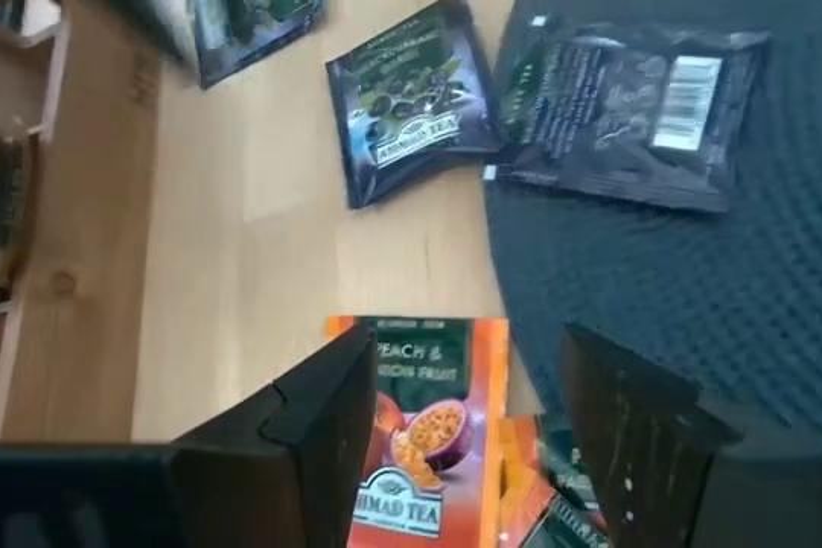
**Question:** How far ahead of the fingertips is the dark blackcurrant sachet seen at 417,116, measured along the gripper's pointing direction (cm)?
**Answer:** 9.8

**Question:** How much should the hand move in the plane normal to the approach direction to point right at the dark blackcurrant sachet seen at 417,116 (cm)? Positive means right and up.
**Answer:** [-1.3, 4.6]

